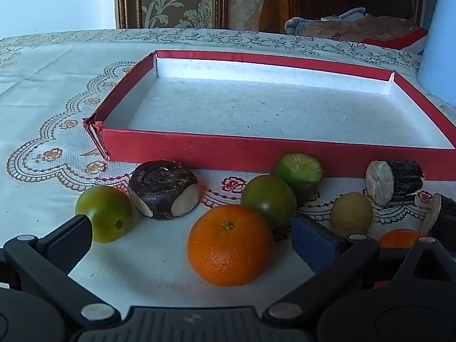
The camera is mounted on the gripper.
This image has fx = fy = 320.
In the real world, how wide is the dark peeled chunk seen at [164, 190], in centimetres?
4.5cm

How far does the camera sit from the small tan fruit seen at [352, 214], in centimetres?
16.9cm

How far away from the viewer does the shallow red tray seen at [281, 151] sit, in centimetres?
21.4cm

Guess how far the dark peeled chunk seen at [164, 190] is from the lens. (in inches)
7.4in

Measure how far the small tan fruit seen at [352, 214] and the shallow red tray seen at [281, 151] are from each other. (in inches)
2.6in

